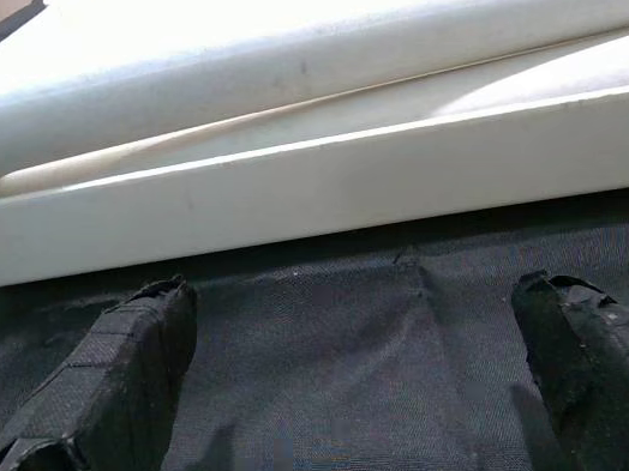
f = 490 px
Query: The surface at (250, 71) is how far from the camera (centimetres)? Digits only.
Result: 12.7
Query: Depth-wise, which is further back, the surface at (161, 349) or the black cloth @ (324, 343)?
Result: black cloth @ (324, 343)
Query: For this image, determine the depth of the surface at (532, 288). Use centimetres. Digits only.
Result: 9.6
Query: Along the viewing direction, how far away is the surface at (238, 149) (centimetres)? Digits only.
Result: 13.6
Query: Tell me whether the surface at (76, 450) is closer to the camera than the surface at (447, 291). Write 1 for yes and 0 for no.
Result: 1
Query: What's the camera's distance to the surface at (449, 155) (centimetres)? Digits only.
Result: 13.4
